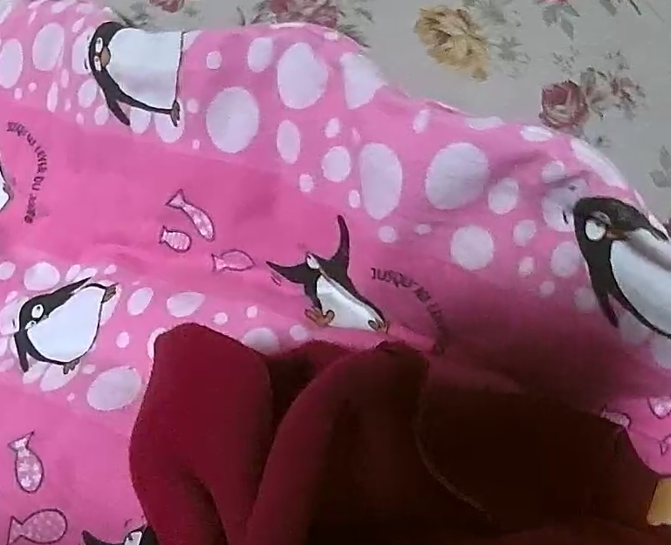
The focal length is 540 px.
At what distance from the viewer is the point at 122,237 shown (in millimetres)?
222

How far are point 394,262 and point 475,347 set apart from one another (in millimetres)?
40

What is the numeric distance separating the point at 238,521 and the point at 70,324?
15.1cm

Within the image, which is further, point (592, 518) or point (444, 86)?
point (444, 86)

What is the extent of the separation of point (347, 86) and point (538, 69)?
0.214ft

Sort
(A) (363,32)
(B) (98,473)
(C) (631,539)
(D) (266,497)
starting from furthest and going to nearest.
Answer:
(A) (363,32)
(B) (98,473)
(C) (631,539)
(D) (266,497)

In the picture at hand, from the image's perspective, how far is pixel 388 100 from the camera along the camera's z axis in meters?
0.157

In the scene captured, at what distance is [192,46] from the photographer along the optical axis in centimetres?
17.3

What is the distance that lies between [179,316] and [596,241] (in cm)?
14.9

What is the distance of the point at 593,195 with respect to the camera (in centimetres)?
13.9

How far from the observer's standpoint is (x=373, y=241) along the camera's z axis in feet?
0.594

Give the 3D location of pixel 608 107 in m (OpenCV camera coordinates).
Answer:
(0.092, -0.059, 0.159)

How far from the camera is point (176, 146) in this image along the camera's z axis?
0.640 feet

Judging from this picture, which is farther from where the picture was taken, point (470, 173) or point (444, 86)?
point (444, 86)

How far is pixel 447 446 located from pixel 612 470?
6.1 centimetres

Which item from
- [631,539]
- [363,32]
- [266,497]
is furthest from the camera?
[363,32]

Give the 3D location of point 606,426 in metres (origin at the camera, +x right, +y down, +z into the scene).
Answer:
(0.096, 0.046, 0.165)

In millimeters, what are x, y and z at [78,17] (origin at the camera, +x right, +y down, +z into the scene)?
(-101, -119, 199)

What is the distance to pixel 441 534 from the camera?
0.451 feet

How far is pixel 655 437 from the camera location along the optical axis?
6.43 inches

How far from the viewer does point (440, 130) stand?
15.1cm

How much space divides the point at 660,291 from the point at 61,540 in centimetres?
20.1
